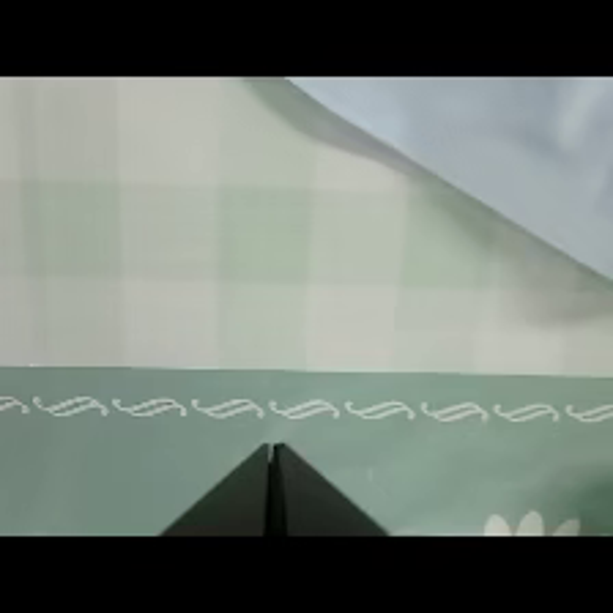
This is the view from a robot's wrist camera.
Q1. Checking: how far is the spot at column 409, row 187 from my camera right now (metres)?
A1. 0.277 metres

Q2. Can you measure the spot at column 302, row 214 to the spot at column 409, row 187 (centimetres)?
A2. 4.9 centimetres

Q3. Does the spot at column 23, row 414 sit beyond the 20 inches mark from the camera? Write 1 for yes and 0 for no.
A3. 0

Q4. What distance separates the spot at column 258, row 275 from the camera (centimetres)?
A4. 28.6 centimetres

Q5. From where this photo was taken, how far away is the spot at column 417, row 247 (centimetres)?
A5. 28.7 centimetres

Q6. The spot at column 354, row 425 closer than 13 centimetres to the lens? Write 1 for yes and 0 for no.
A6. 0

